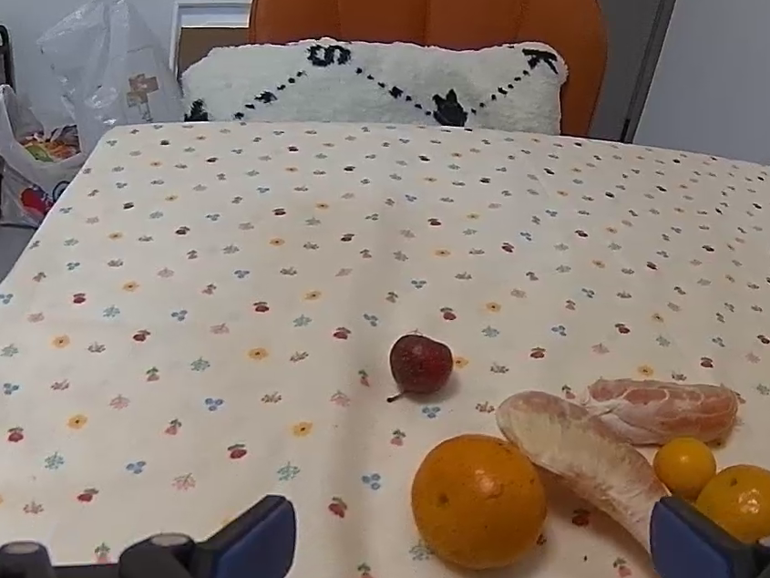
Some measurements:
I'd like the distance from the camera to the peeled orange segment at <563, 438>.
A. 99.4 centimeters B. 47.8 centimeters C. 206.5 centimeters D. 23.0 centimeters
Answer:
D.
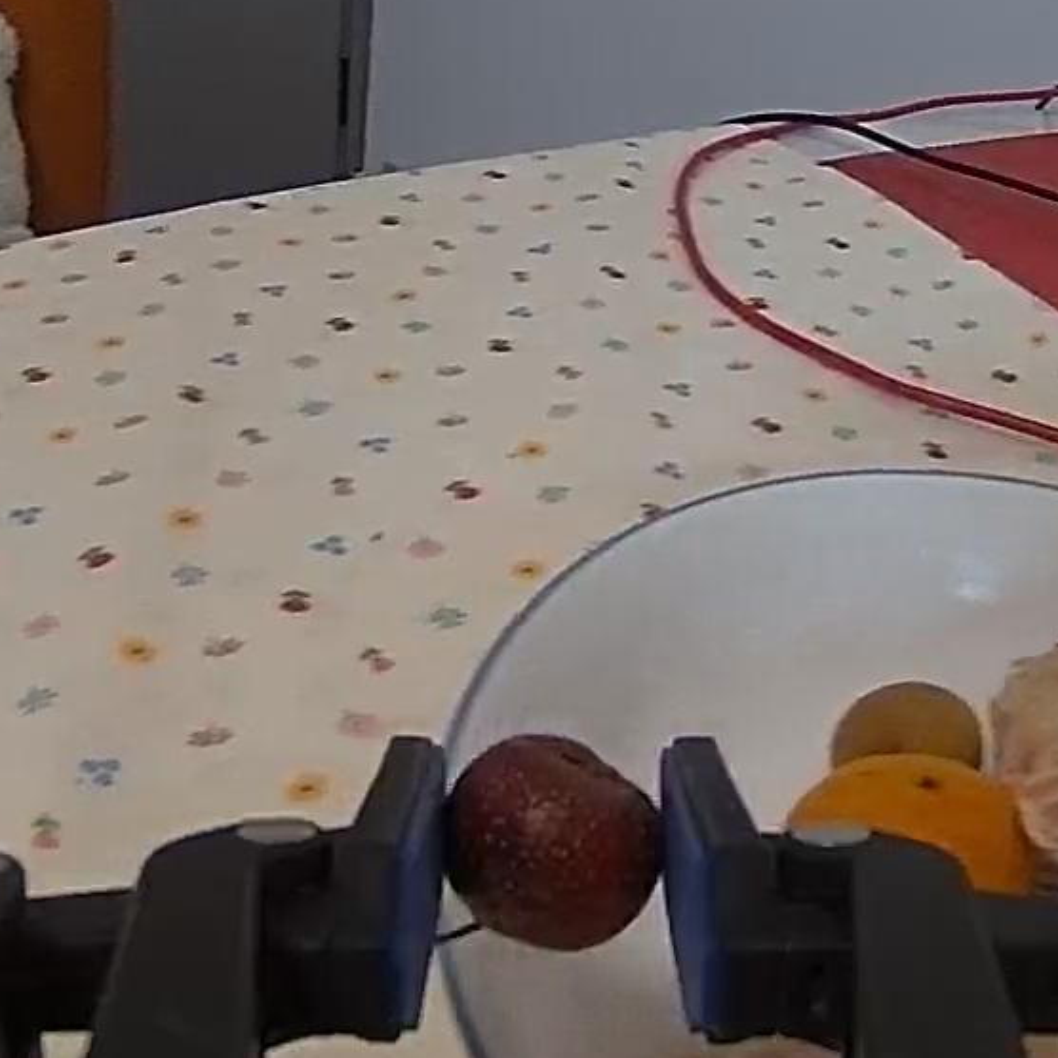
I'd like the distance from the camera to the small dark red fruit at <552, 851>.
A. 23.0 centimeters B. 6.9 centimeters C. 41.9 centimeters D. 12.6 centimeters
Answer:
D.
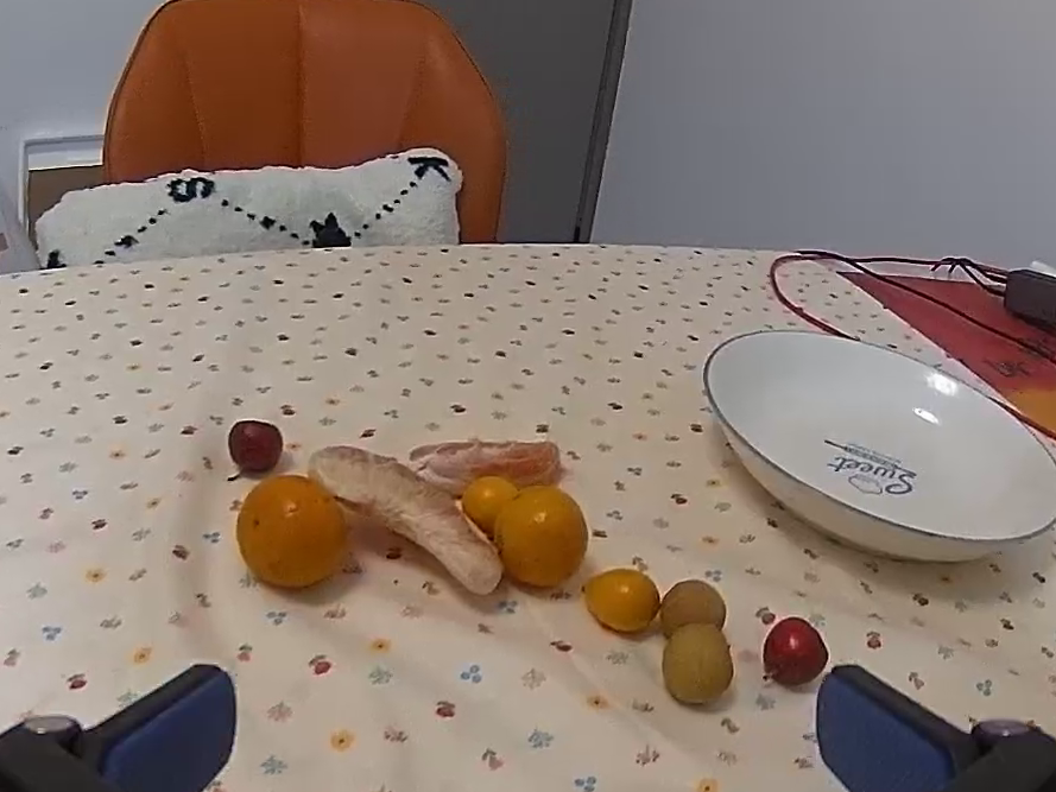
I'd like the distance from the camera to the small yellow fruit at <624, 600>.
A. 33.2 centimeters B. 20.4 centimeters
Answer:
A.
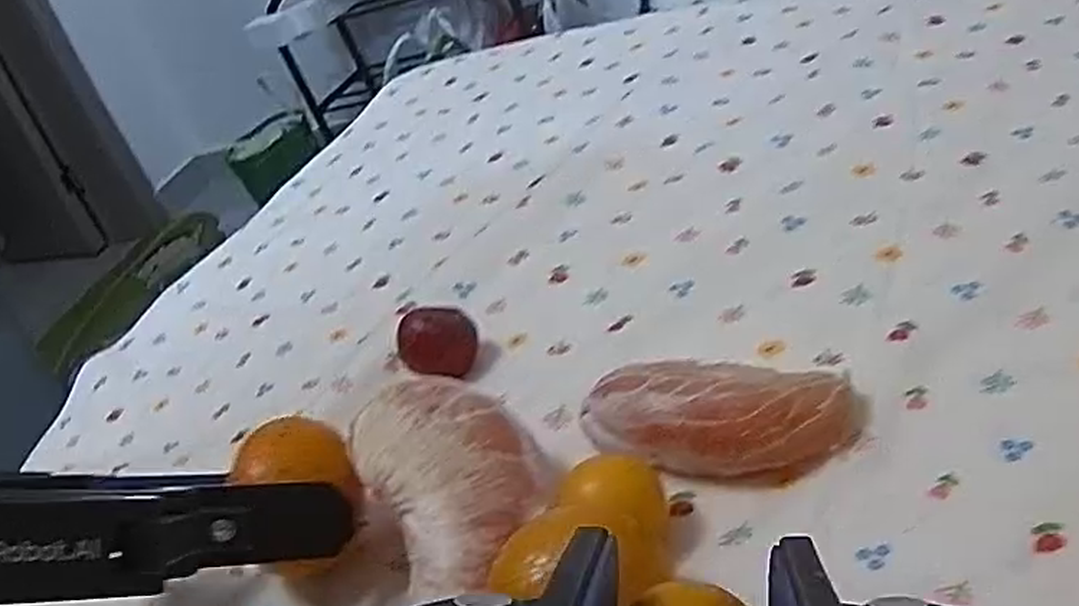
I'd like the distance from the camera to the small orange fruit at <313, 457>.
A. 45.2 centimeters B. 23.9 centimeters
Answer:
B.
